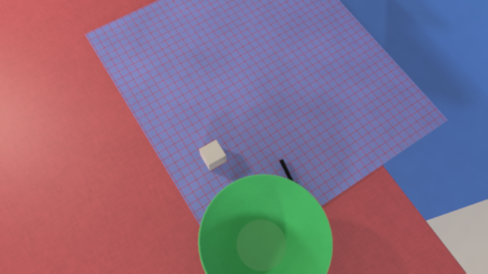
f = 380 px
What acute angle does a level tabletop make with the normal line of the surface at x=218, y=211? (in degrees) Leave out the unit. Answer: 34
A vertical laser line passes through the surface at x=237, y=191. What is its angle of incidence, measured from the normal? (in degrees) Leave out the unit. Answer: 57
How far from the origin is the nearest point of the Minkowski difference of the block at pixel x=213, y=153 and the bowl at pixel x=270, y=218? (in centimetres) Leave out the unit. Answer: 5.0
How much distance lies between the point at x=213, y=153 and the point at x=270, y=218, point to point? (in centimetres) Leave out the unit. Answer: 10.2
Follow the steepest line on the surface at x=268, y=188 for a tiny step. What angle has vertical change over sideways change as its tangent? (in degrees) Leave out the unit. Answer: 55
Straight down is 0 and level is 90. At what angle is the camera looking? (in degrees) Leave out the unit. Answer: 22
